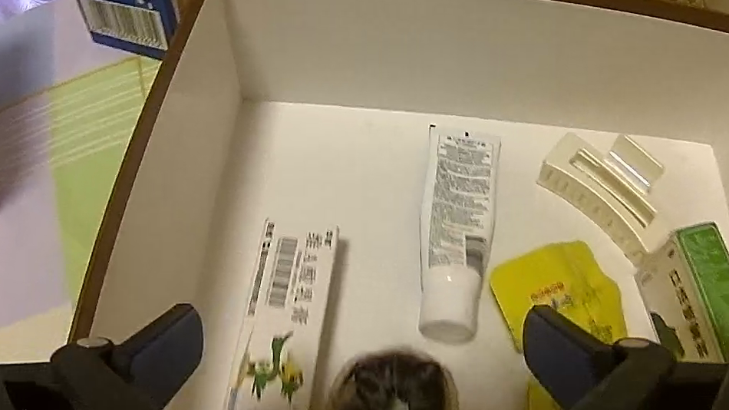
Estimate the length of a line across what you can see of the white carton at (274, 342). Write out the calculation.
Physical span ≈ 3.8 cm
Edges: (239, 335), (319, 351)
Span in pixels = √((319 − 239)² + (351 − 335)²) = 82 px
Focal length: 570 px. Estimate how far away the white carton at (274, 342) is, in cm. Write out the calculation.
Depth = focal length × physical span / span in pixels = 570 × 3.8 / 82 = 26.4 cm
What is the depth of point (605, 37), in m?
0.293
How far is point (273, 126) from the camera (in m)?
0.359
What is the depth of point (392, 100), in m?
0.359
